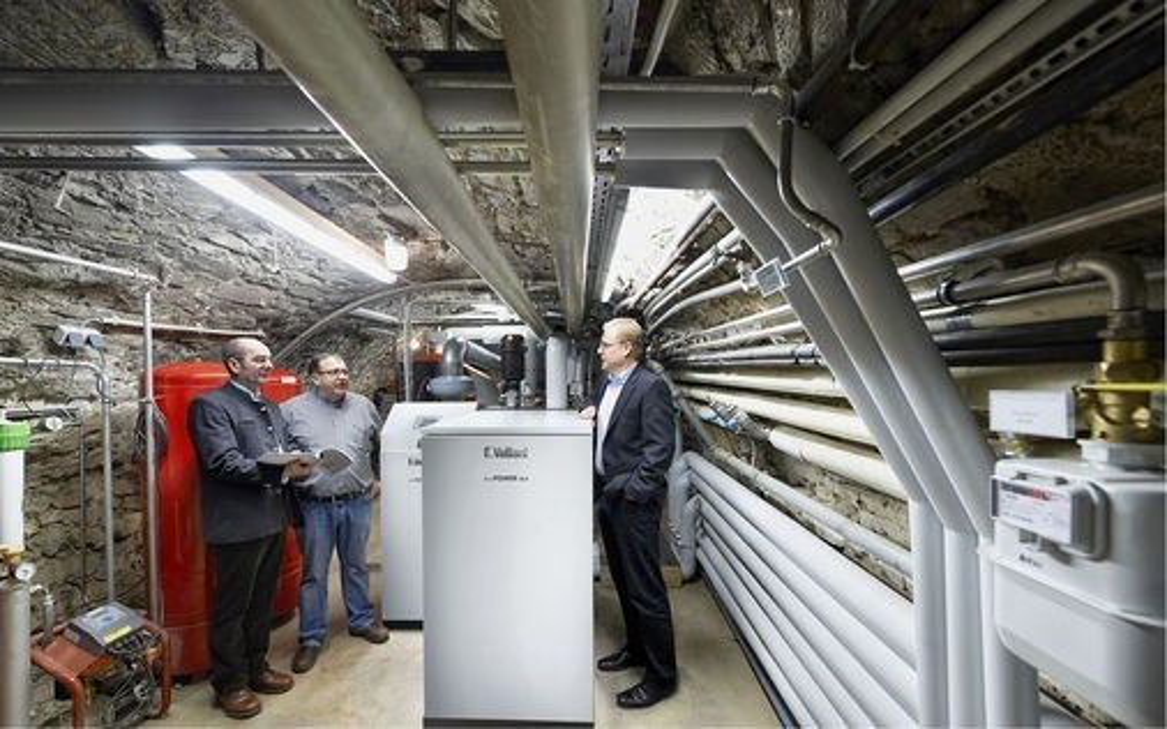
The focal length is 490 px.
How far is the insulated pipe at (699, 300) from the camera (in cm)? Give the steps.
Opposite edges: (649, 328), (745, 287)
Real size ~ 39.5 cm
Size in the image = sqrt((745 - 649)**2 + (328 - 287)**2) = 104 px
Depth = focal length * real size / size in the image = 490 * 39.5 / 104 = 186.1 cm
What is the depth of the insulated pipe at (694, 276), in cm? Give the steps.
Opposite edges: (647, 311), (741, 235)
Real size ~ 39.7 cm
Size in the image = sqrt((741 - 647)**2 + (311 - 235)**2) = 121 px
Depth = focal length * real size / size in the image = 490 * 39.7 / 121 = 160.8 cm
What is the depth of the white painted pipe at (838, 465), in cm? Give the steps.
Opposite edges: (767, 435), (906, 491)
Real size ~ 37.0 cm
Size in the image = sqrt((906 - 767)**2 + (491 - 435)**2) = 150 px
Depth = focal length * real size / size in the image = 490 * 37.0 / 150 = 120.9 cm
